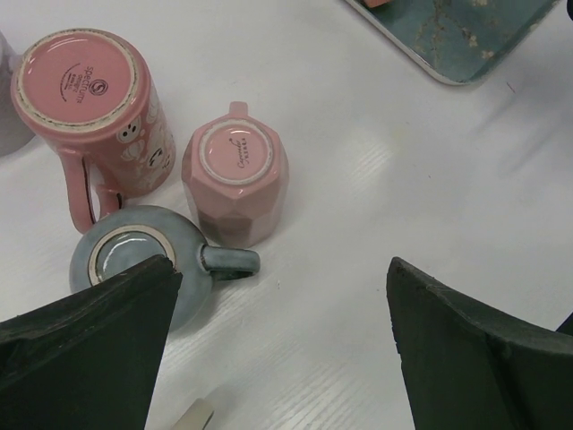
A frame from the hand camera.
The real-world distance between point [13, 397] and point [264, 230] is approximately 10 inches.
As far as I can tell, point [264, 230] is 13 inches from the camera.
Point [200, 376] has a depth from the camera of 12 inches.
Along the camera's viewing axis, point [72, 362] is 3 inches out.
The distance between the camera and point [497, 389] comes out to 3 inches.
